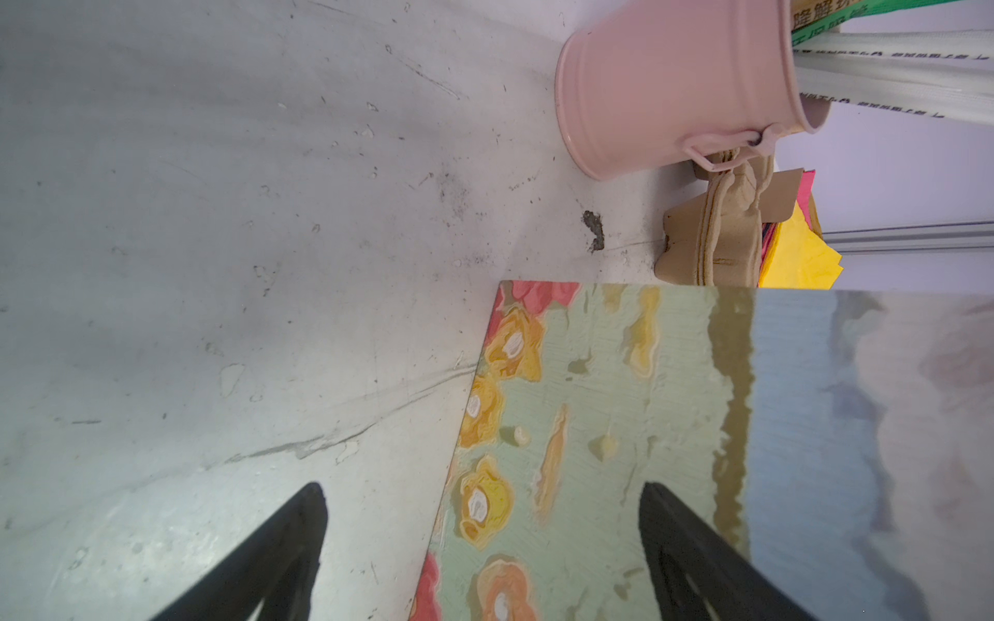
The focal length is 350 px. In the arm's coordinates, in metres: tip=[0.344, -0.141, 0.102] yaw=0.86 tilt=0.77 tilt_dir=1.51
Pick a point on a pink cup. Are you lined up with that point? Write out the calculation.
Pink cup: at (674, 80)
Spot straight below the gripper: (370, 419)
Gap right in the image ≈ 0.121 m
Gap up in the image ≈ 0.150 m
Image right, in the arm's axes = (cos(yaw), sin(yaw)) = (cos(0.86), sin(0.86)) = (0.652, 0.758)
Image up, in the arm's axes = (-sin(yaw), cos(yaw)) = (-0.758, 0.652)
Move = gap right × image right + gap up × image up = 0.121 × (0.652, 0.758) + 0.150 × (-0.758, 0.652) = (-0.035, 0.190) m
New position = tip + move = (0.344, -0.141) + (-0.035, 0.190) = (0.309, 0.049) m
Distance to move = √((-0.035)² + 0.190²) = 0.193 m
Lined up (within 0.02 m)? 0.193 ≥ 0.02, so no
